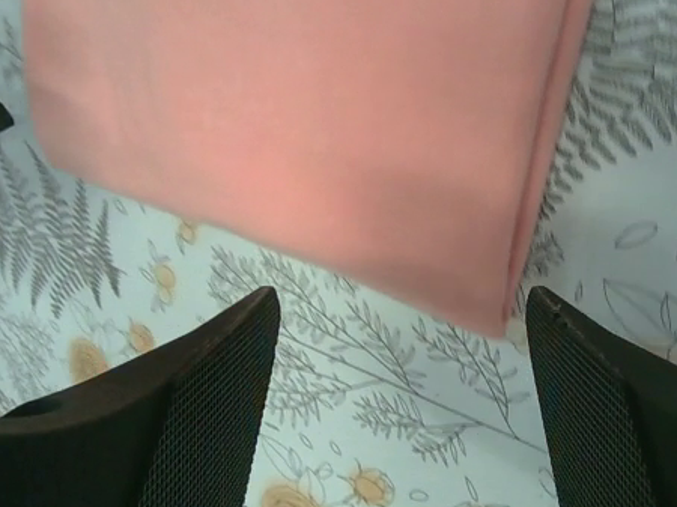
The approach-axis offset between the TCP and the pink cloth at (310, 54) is 0.075 m.
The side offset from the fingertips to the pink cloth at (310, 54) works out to 0.029 m to the left.
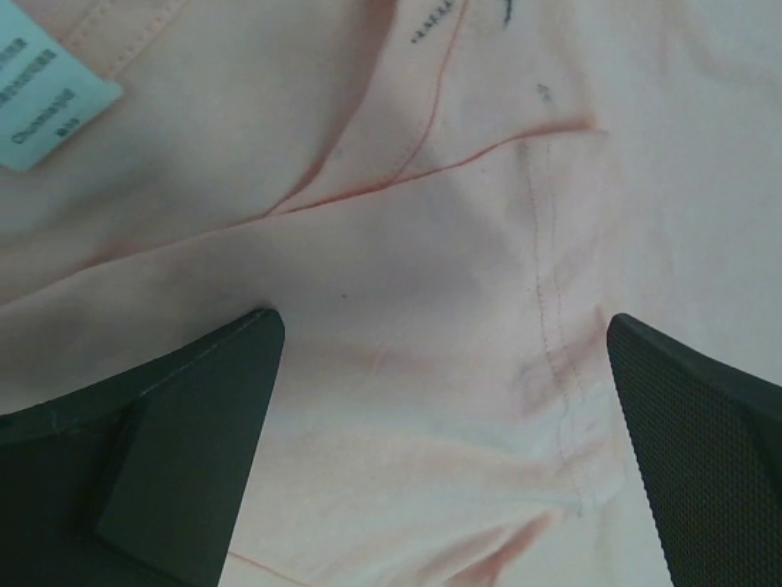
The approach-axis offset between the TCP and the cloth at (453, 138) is 0.043 m.
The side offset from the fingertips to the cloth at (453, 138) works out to 0.004 m to the right.
